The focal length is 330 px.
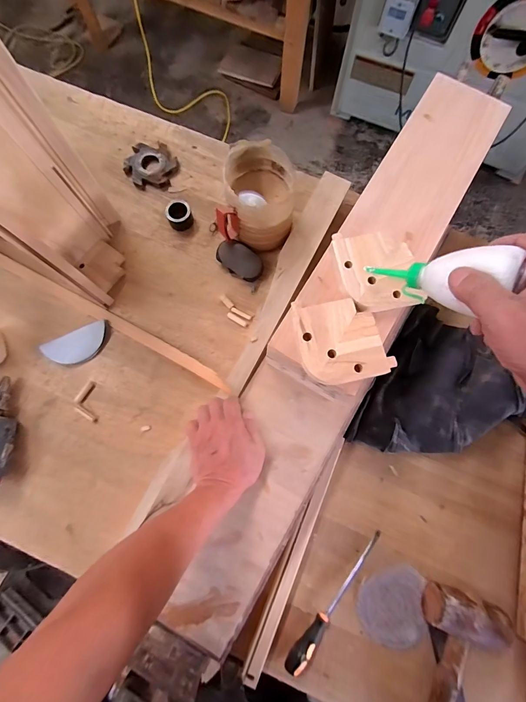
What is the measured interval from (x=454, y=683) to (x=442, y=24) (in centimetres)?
166.5

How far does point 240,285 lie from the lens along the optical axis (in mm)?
621

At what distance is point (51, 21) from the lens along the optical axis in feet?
5.796

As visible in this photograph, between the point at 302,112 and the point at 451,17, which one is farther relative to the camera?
the point at 302,112

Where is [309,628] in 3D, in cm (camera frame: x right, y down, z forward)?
(6.9, 41.6, 49.4)

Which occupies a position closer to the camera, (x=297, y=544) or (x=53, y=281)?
(x=297, y=544)

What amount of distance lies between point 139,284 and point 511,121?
1461 mm

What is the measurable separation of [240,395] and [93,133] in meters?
0.630

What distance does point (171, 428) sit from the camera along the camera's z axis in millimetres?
561

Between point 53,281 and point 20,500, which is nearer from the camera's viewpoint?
point 20,500

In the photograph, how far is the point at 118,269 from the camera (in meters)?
0.619

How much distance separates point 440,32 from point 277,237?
1119mm

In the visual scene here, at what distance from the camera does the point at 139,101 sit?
1595 mm

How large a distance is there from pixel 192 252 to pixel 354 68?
122.6 centimetres

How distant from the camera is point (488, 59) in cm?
108.4

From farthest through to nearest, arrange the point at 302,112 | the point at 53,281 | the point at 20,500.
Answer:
the point at 302,112, the point at 53,281, the point at 20,500

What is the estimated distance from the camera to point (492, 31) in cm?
102.5

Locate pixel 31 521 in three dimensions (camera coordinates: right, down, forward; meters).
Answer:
(-0.369, 0.272, 0.527)

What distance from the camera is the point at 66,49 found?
5.436ft

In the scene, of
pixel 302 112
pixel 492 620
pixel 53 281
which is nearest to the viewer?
pixel 492 620

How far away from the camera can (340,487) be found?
549 millimetres

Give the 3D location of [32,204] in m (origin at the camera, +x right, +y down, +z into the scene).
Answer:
(-0.328, -0.209, 0.470)

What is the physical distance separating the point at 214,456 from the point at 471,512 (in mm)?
445
